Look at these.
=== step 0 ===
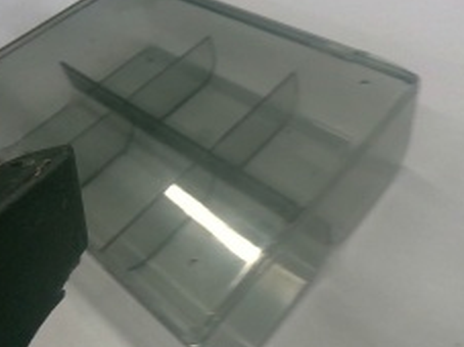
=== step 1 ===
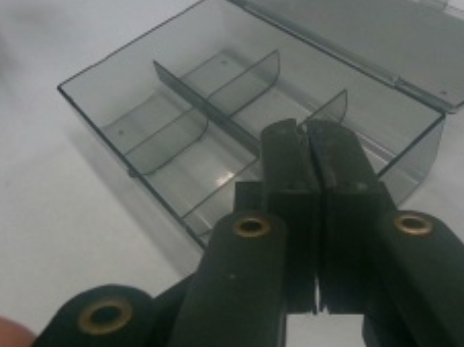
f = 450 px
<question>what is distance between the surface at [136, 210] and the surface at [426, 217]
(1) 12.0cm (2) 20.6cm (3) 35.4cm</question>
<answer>2</answer>
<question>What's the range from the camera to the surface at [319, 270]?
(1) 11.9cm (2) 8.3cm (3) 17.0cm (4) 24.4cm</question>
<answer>2</answer>
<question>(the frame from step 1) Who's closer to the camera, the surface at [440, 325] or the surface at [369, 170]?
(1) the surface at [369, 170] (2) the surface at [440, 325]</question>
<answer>2</answer>
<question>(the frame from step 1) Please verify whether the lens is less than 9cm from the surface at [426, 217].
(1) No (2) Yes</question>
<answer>2</answer>
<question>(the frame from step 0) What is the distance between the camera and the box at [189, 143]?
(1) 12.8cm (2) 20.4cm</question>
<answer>2</answer>
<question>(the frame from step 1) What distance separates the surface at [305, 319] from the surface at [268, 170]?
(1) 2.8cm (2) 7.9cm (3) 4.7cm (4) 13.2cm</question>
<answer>4</answer>
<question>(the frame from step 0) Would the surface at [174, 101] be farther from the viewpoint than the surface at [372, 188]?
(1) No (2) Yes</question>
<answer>2</answer>
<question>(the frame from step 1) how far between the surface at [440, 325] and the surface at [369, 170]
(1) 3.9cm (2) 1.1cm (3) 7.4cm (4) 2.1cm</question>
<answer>1</answer>
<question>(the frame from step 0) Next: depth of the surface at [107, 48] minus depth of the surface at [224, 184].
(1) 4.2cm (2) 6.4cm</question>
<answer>2</answer>
